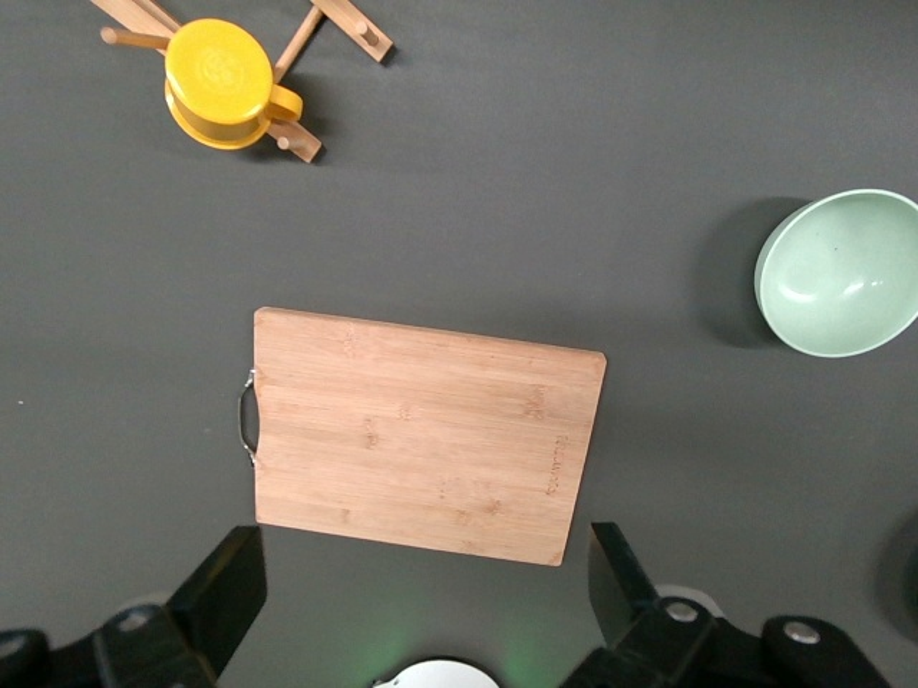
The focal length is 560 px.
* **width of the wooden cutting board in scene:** 0.324 m
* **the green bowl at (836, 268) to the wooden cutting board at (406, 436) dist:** 0.417 m
